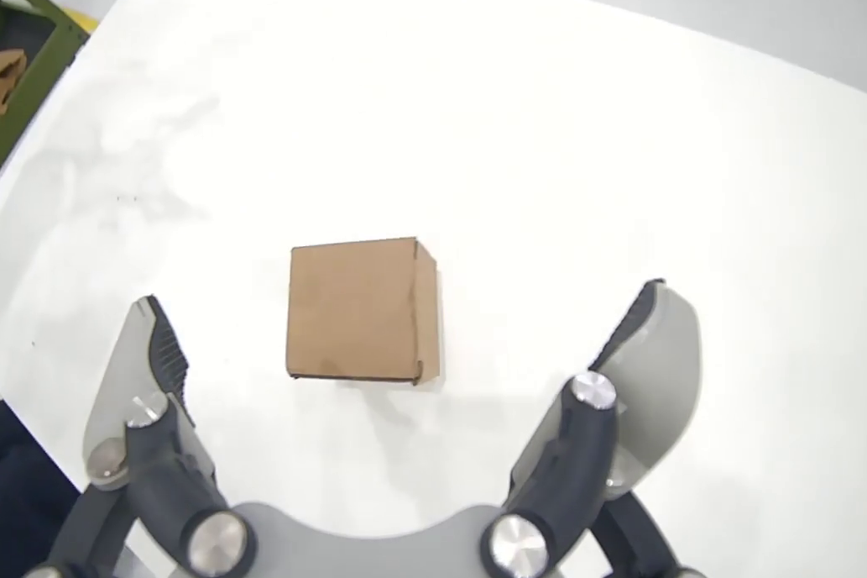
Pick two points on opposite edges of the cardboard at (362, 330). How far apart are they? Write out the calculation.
True size ≈ 7.9 cm
Endpoints: (362, 242), (362, 379)
Size in the image = 379 − 242 = 137 px
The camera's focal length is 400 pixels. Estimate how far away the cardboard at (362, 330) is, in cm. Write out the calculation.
Depth = focal length × true size ÷ size in the image = 400 × 7.9 ÷ 137 = 23.1 cm
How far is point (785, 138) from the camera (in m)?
0.259
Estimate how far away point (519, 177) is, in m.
0.307
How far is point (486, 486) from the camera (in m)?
0.268
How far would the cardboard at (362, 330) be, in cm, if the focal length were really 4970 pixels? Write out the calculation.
Depth = focal length × true size ÷ size in the image = 4970 × 7.9 ÷ 137 = 286.6 cm
